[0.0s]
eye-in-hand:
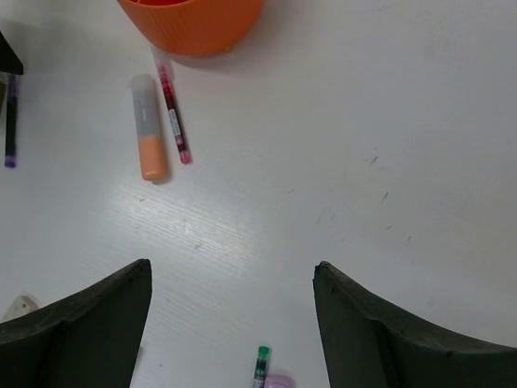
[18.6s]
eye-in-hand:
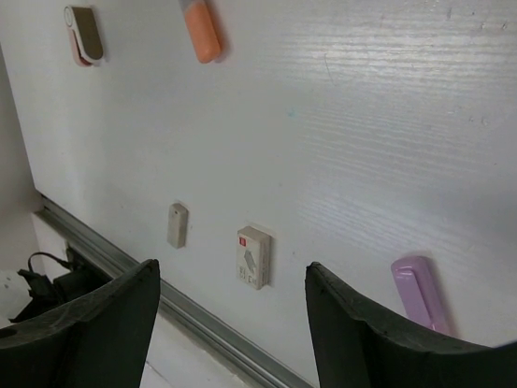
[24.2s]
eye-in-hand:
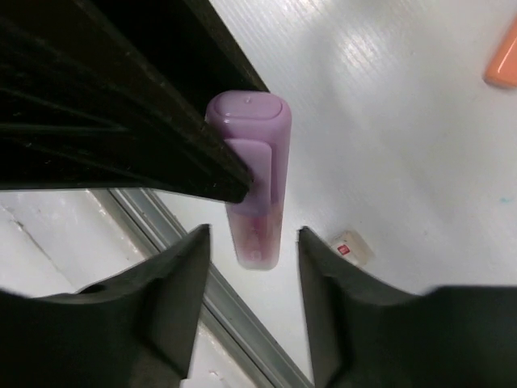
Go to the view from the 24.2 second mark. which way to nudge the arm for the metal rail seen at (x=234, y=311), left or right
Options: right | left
left
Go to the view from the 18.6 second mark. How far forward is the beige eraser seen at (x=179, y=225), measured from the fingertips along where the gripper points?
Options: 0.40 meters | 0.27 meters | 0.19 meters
0.19 meters
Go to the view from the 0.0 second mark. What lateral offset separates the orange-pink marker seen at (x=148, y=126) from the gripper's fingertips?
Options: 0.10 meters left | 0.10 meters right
0.10 meters left
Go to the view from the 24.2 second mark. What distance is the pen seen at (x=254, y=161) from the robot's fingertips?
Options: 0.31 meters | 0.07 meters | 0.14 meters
0.07 meters
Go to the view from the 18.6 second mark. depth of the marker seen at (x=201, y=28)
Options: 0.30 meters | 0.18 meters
0.30 meters
